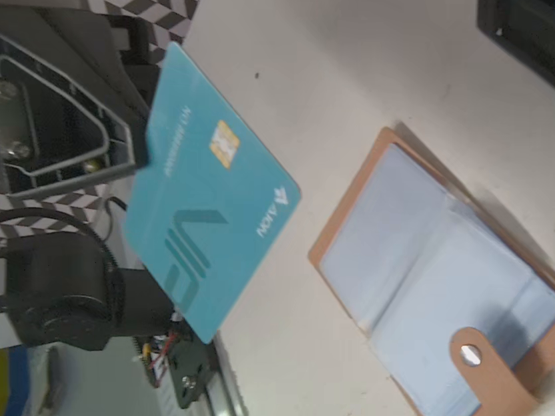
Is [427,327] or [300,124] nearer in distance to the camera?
[427,327]

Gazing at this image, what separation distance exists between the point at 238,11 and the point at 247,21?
0.074 ft

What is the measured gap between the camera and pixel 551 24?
0.542ft

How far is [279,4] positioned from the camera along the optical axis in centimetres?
39.2

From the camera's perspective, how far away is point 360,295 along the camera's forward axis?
267 millimetres

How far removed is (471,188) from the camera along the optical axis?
0.228 m

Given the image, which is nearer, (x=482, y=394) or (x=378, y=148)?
(x=482, y=394)

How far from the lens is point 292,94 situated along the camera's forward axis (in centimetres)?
35.6

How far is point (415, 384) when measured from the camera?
22.5 cm

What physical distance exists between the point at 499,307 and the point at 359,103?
0.155 m

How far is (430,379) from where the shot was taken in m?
0.219

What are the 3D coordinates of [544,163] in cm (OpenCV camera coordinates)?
(12.7, -2.0, 20.2)

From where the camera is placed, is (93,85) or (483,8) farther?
(483,8)

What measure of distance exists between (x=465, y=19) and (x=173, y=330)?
342 mm

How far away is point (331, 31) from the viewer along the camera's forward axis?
33.2 centimetres

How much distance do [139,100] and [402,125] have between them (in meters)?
0.166

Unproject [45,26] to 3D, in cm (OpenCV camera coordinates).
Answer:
(-8.3, -6.2, 17.4)

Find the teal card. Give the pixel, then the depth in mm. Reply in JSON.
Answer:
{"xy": [210, 202], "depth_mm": 146}
